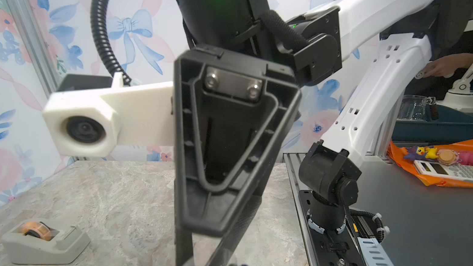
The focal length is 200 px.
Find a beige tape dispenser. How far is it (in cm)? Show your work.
Pixel: (45, 245)
Edges: (45, 219), (45, 264)
Size in the image = 264 − 219 = 45 px
Actual size ≈ 7.8 cm
Depth = focal length × actual size / size in the image = 200 × 7.8 / 45 = 34.7 cm
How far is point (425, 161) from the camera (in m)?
0.568
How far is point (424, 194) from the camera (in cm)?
47.7
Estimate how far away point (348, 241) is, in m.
0.363
